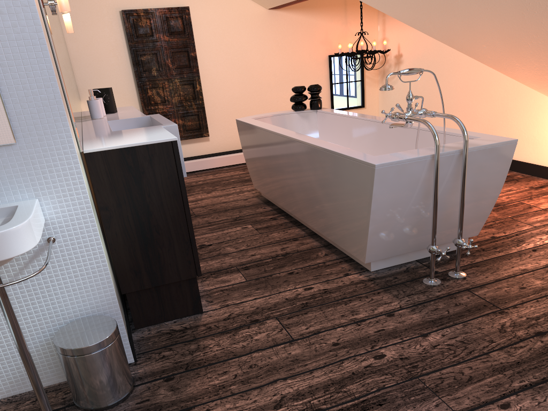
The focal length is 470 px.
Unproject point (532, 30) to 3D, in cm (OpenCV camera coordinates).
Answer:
(141, -106, 258)

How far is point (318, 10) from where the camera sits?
17.3ft

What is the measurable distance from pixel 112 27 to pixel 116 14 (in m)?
0.12

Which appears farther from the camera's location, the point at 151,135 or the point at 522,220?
the point at 522,220

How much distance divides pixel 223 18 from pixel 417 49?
206cm

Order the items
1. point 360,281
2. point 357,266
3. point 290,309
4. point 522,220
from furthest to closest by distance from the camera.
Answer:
1. point 522,220
2. point 357,266
3. point 360,281
4. point 290,309

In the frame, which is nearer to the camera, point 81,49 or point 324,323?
point 324,323

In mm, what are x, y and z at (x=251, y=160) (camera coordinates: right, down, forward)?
(-181, -512, 3779)

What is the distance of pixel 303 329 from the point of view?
6.86ft

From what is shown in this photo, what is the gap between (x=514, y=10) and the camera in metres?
2.57

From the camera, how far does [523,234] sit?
2.84 metres

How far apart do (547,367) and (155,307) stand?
162cm

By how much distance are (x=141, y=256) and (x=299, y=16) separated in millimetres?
4066

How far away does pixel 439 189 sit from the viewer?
227cm

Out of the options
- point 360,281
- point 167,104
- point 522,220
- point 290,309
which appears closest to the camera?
point 290,309

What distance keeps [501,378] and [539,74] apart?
1.98 metres

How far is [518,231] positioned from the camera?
2.89m

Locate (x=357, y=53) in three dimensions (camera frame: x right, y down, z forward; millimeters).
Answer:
(911, -1856, 5156)

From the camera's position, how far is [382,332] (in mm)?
2016

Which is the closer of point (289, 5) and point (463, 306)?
point (463, 306)

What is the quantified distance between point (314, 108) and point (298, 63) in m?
1.59

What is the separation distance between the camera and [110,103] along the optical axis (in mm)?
3103

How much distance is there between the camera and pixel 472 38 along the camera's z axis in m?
3.01
